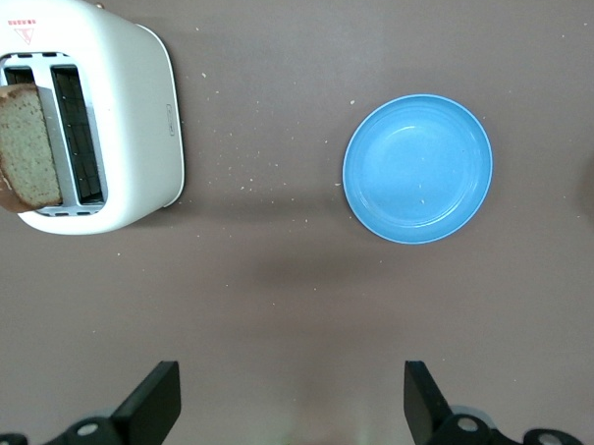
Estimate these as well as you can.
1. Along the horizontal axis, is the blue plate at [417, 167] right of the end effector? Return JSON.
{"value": true}
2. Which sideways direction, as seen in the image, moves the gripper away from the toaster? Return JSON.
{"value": "right"}
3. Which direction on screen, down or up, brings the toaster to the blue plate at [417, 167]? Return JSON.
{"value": "down"}
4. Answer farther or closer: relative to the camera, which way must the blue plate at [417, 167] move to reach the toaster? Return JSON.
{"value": "closer"}
